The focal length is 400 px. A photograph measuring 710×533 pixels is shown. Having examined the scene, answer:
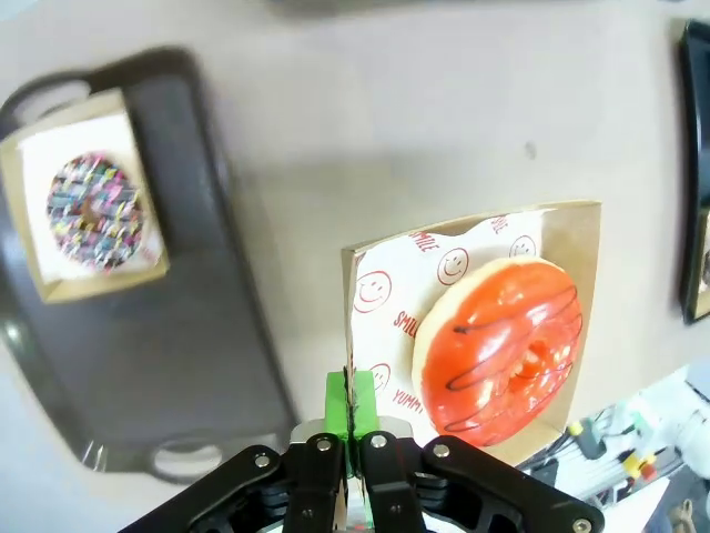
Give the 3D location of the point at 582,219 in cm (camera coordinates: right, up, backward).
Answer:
(10.6, 2.5, -16.5)

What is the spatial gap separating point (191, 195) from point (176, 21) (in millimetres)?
143

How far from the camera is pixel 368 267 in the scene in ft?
0.478

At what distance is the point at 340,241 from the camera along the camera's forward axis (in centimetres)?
32.7

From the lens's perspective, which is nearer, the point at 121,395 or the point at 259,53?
the point at 259,53

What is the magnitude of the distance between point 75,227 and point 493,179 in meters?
0.338

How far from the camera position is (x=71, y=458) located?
376 mm

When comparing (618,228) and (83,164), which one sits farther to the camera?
(618,228)

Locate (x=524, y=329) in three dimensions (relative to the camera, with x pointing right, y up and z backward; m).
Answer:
(0.069, -0.023, -0.153)

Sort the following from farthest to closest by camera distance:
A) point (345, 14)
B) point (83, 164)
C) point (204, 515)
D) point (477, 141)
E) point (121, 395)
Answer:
point (121, 395), point (477, 141), point (345, 14), point (83, 164), point (204, 515)

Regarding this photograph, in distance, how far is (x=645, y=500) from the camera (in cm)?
77.3

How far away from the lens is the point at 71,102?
253 millimetres

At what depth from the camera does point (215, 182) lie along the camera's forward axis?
295mm

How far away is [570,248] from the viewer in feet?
0.565

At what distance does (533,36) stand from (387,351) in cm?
30.2

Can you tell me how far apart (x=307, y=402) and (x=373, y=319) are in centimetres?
25.6

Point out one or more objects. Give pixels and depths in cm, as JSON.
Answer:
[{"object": "red donut", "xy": [499, 345], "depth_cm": 15.0}]

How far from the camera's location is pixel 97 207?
0.804 ft
